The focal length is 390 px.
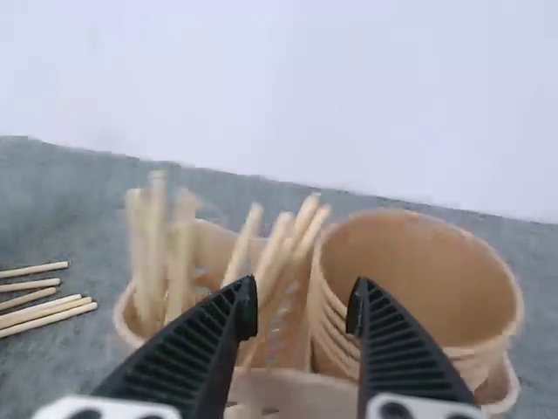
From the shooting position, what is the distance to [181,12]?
422 millimetres

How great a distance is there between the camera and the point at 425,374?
83mm

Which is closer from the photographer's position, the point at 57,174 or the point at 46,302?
the point at 46,302

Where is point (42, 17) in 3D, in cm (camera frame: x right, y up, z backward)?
(-27.0, 21.1, -43.0)

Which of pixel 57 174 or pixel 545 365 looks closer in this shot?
pixel 545 365

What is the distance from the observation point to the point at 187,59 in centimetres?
45.0

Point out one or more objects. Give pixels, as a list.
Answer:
- cups (418, 279)

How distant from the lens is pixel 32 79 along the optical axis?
1.536ft

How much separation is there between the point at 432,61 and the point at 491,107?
0.096m

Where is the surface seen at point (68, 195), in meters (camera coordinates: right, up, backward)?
(-0.231, 0.016, -0.417)

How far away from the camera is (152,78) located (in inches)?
18.29

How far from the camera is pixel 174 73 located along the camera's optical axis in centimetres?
46.0

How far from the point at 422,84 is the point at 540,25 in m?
0.129

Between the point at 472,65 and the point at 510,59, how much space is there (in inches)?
1.57

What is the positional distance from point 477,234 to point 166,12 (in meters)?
0.437

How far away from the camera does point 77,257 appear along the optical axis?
354 millimetres

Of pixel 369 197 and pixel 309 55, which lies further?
pixel 369 197

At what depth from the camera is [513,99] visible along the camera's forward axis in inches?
18.13
